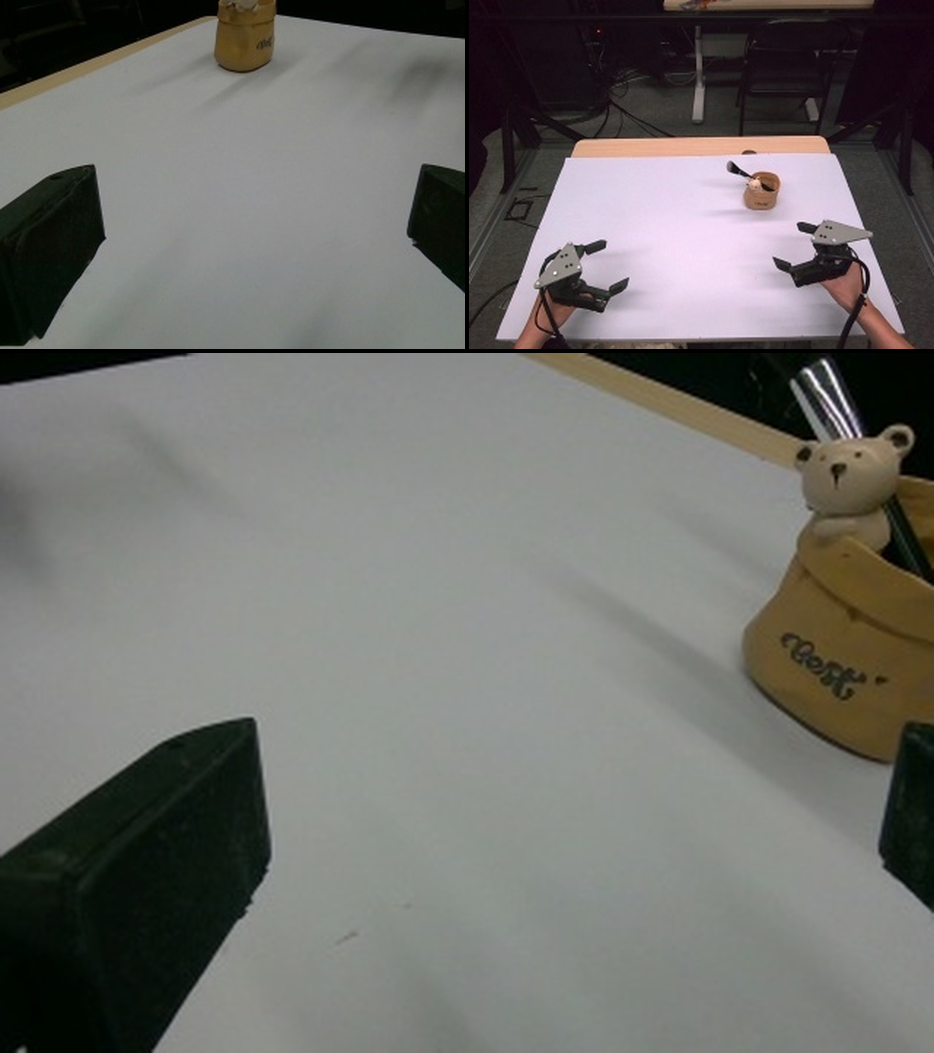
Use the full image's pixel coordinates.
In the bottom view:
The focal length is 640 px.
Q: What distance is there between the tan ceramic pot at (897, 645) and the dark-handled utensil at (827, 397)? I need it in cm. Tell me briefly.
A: It's about 9.0 cm.
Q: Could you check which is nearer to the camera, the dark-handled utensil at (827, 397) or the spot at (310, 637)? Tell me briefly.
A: Pretty sure it's the dark-handled utensil at (827, 397).
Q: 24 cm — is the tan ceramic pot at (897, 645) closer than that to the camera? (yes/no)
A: Yes
